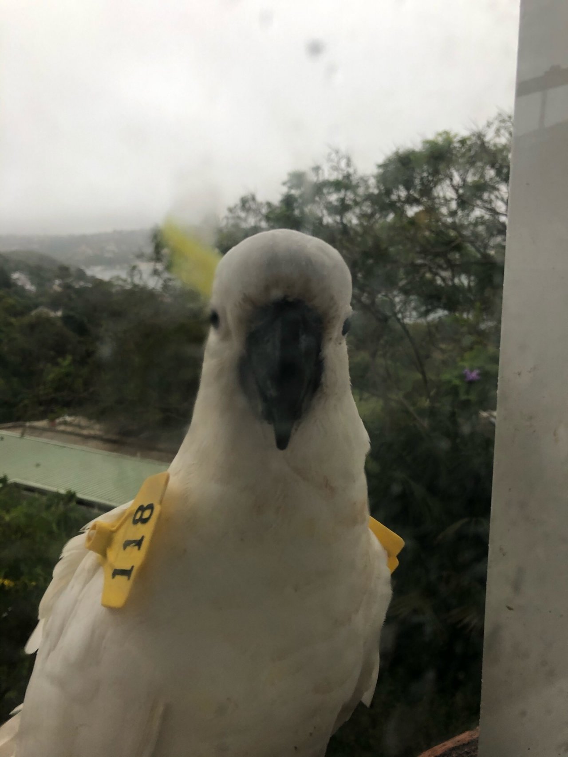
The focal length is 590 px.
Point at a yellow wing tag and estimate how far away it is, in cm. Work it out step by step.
Location: (128, 539)
Edge pixels: (100, 603), (158, 473)
Apparent span = sqrt((158 - 100)^2 + (603 - 473)^2) = 142 px
Actual span ≈ 5.0 cm
Depth = focal length * actual span / apparent span = 590 * 5.0 / 142 = 20.8 cm
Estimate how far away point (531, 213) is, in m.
0.271
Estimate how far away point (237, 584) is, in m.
0.201
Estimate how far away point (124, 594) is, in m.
0.199
